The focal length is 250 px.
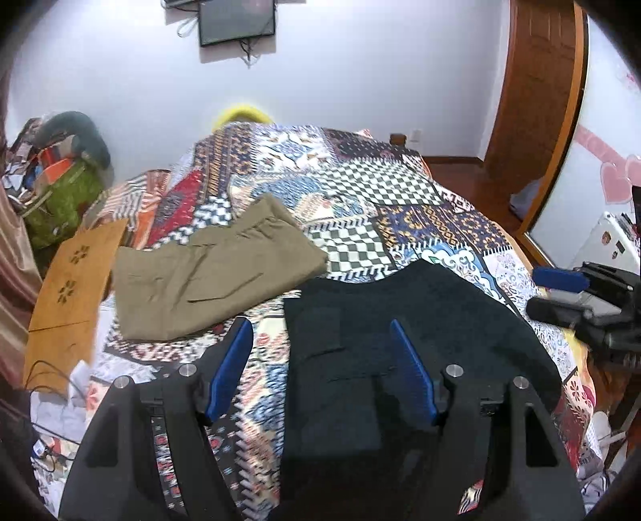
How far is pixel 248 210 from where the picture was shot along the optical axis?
0.387m

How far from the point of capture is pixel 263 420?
18.2cm

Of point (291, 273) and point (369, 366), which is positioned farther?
point (291, 273)

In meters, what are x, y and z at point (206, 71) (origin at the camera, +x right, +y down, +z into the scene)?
(-0.627, -1.021, 0.939)

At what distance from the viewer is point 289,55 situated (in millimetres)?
1021

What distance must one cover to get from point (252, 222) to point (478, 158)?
97.33 inches

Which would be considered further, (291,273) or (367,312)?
(291,273)

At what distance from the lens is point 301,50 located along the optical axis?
1013 millimetres

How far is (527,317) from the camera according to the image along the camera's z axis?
10.61 inches

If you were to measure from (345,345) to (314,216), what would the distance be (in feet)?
0.771

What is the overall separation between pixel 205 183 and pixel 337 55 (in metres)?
1.226

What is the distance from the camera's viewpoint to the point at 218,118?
1177 millimetres

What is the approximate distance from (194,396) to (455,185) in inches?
77.57

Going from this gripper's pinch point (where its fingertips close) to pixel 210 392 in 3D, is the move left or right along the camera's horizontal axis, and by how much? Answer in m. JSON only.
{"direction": "left", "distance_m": 0.034}

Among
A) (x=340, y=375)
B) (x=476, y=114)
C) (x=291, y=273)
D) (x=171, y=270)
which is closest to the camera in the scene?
(x=340, y=375)

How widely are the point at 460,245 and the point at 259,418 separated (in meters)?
0.401

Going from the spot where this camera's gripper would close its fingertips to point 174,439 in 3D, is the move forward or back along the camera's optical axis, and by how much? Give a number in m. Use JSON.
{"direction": "back", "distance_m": 0.089}

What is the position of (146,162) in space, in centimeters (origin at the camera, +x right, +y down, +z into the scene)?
(-109.5, -60.1, 116.4)

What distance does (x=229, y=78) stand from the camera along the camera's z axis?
102.1 centimetres

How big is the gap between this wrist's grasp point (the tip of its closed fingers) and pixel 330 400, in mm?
90

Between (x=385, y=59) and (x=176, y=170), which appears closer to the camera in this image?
(x=176, y=170)

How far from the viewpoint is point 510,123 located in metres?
1.361

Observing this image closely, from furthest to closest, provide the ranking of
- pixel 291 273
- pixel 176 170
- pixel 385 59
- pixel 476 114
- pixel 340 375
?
pixel 476 114
pixel 385 59
pixel 176 170
pixel 291 273
pixel 340 375

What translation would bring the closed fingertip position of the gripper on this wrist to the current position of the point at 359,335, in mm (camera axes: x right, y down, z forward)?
(36, 37, 89)

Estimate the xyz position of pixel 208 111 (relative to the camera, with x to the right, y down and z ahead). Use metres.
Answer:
(-0.644, -0.845, 1.122)

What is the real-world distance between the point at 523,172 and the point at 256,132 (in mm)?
2038

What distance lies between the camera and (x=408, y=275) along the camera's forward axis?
0.274 m
